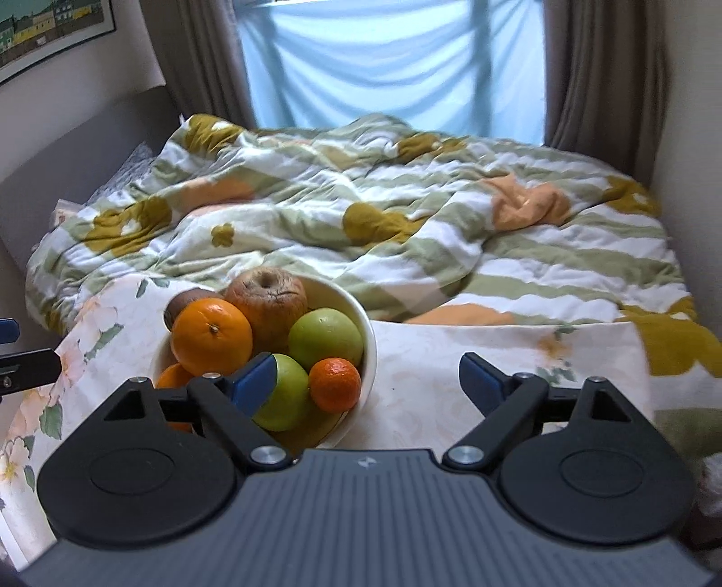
[request] dist pixel <447, 356> to the bowl seen at <368, 342>? Measure in centimetres.
[reply] 7.3 cm.
[request] Which has more distance from the camera: the bowl seen at <368, 342> or the tangerine seen at <335, 384>?
[reply] The bowl.
[request] which one closer to camera, pixel <587, 440> or pixel <229, 211>?
[reply] Pixel <587, 440>.
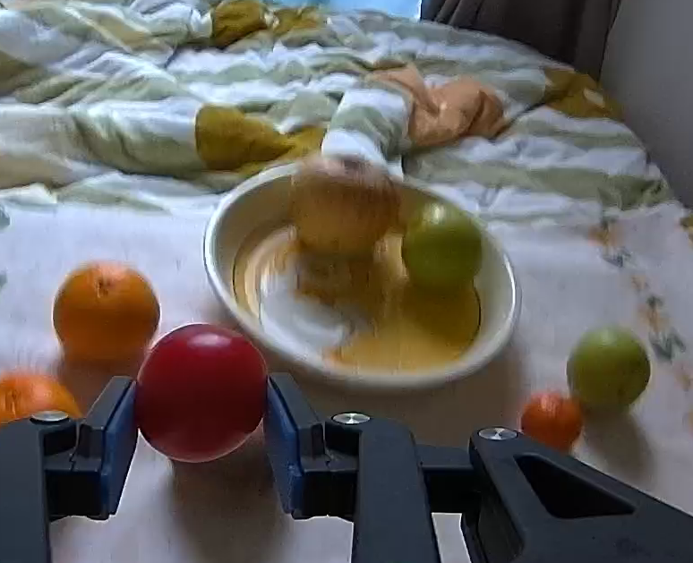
[request] dist pixel <613, 70> to the tomato seen at <200, 391>? Measure in centimetres.
[reply] 152.8 cm.
[request] Which has more distance from the camera: the tomato seen at <200, 391> or pixel <534, 162>?
[reply] Pixel <534, 162>.
[request] which one closer to camera, pixel <561, 168> or pixel <263, 494>?
[reply] Pixel <263, 494>.
